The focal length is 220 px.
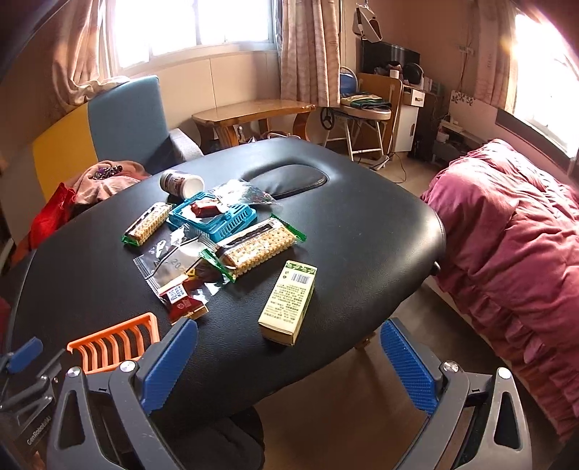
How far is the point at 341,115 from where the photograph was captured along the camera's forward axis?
4.416 ft

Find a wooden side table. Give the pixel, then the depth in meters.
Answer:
(250,111), 0.868 meters

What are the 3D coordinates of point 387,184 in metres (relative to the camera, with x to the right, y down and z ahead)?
(0.199, -0.140, 0.403)

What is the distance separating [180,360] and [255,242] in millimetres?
178

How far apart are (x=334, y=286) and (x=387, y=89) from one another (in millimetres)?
1929

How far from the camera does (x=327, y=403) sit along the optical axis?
22.43 inches

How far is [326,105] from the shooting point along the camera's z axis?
1.24 m

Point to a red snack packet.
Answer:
(182, 302)

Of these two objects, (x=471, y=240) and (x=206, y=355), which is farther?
(x=471, y=240)

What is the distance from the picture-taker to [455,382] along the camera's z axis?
53 millimetres

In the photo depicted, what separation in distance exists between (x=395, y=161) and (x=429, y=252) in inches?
73.50

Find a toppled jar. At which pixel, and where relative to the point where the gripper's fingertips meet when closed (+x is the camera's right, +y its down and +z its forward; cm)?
[180, 182], offset (-18.8, -16.0, 21.2)

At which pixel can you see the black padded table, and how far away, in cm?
[361, 224], 31.3 cm

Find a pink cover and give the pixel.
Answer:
(513, 253)

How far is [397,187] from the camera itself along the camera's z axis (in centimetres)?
39.7

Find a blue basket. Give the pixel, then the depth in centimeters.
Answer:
[215,218], 29.2 centimeters

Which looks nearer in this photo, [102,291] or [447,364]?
[447,364]

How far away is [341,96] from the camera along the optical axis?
1276 mm

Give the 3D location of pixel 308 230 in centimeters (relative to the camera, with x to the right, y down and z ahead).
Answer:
(2.7, -3.2, 30.6)

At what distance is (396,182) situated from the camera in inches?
58.29

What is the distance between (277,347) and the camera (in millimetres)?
193

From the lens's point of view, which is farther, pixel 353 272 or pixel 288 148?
pixel 288 148

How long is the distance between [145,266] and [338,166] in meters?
0.42
